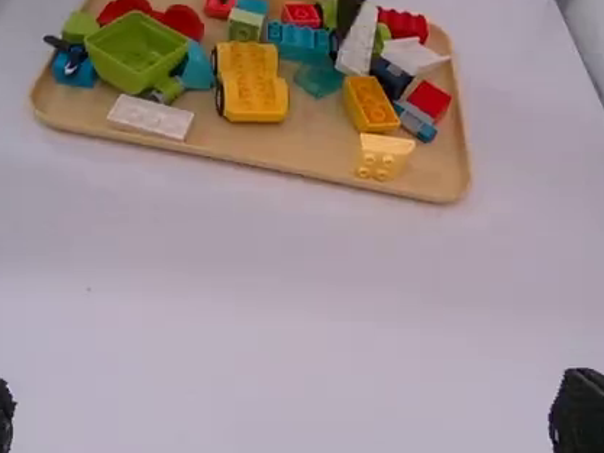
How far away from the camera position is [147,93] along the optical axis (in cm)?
47.3

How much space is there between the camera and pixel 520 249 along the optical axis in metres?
0.48

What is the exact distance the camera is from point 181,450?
33.0 centimetres

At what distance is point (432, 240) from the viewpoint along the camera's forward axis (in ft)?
1.52

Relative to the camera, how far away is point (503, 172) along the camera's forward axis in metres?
0.53

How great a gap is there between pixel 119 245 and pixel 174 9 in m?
0.25

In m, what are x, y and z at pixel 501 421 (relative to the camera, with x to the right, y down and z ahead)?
(0.131, 0.128, 0.382)

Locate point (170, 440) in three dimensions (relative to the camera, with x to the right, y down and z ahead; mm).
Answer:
(-76, 124, 332)

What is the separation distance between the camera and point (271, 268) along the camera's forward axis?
0.41 metres

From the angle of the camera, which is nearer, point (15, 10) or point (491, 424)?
point (491, 424)

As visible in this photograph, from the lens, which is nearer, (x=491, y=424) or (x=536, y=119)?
(x=491, y=424)

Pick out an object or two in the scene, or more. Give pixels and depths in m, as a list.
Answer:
- white brick (151,117): 0.458 m
- wooden tray (254,158): 0.461 m
- green tub (132,52): 0.484 m

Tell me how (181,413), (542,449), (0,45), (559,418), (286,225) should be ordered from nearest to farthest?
1. (559,418)
2. (181,413)
3. (542,449)
4. (286,225)
5. (0,45)

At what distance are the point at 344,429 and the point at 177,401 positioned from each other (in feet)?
0.34

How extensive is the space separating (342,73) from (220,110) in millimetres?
139

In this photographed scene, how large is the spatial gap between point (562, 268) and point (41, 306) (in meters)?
0.40

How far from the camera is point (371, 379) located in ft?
1.25

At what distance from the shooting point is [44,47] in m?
0.51
